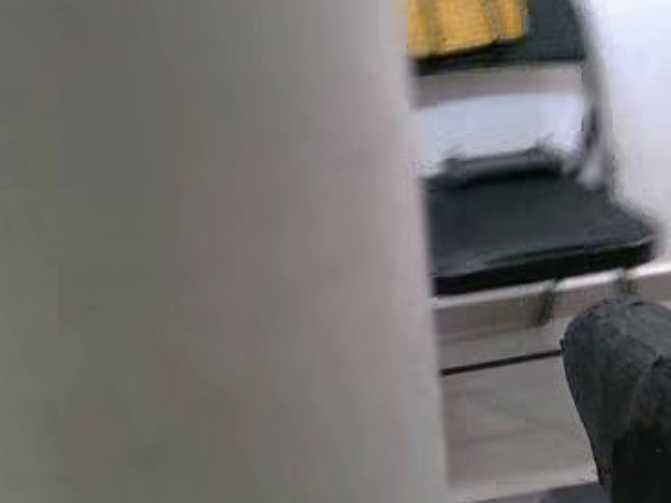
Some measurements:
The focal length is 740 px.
Depth check: which is nearer the camera, the spot at (345, 237) or the spot at (648, 325)?
the spot at (345, 237)
How far into the scene is the spot at (185, 248), counting from the camera, in centimeters? No need to be exact.
about 5 centimetres
Give me the depth of the spot at (4, 219). (Unit: centimeters) No need to be exact.
about 4 centimetres
I need the actual distance from the spot at (4, 219) to the spot at (329, 199), not the on-screen one. (Unit: centimeters) No need to be exact.
about 2 centimetres
please estimate depth for the spot at (13, 427)
(Unit: centimeters) No need to be exact.
about 5 centimetres
In three-dimensional space, how far apart are the spot at (648, 325) and the spot at (185, 248), in centimeters? No need to be exact.
about 6 centimetres
Looking at this photo, what's the depth of the spot at (329, 199), in centimeters? No need to be exact.
about 5 centimetres
How far into the scene is the spot at (51, 41), counting from the camera, in centimeters? No need to be exact.
about 4 centimetres
